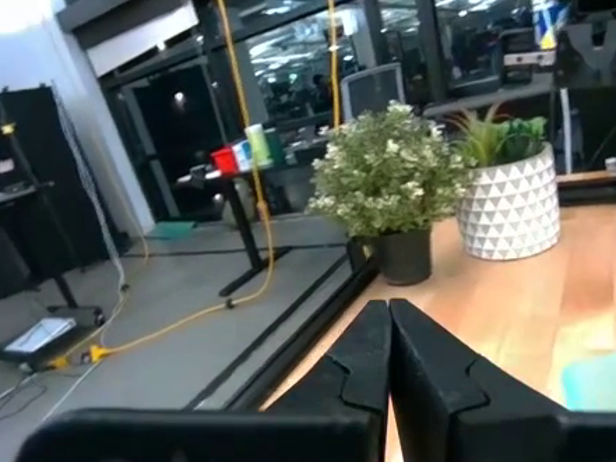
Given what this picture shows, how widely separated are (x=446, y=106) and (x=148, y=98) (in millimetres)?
3683

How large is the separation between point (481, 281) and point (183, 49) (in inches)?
153.73

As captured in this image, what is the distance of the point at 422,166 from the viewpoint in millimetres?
473

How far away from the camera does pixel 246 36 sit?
3.657m

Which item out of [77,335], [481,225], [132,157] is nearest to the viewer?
[481,225]

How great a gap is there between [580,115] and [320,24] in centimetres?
293.2

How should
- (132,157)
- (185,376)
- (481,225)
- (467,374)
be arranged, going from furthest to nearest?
(132,157), (185,376), (481,225), (467,374)

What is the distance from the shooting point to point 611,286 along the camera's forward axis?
0.432m

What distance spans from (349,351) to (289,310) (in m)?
2.463

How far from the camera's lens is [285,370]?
1.482 feet

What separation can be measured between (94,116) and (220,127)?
1.123 meters

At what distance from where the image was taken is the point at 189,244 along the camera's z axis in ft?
14.133

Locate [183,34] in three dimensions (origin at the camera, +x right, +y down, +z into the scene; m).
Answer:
(-1.005, -1.609, 3.829)

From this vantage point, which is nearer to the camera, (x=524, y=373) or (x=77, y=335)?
(x=524, y=373)

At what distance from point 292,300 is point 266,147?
87.3 cm

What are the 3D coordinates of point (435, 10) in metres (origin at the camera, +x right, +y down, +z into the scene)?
(0.294, -0.509, 1.030)

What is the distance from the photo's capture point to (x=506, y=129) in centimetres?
52.5

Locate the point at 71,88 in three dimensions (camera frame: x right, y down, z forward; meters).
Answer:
(-1.994, -1.209, 4.047)

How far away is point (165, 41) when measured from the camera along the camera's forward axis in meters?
3.850

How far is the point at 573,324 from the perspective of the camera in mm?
394

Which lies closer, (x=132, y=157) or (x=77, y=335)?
(x=77, y=335)

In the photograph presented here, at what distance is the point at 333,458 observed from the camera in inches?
1.41

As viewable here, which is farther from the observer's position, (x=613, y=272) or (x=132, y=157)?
(x=132, y=157)
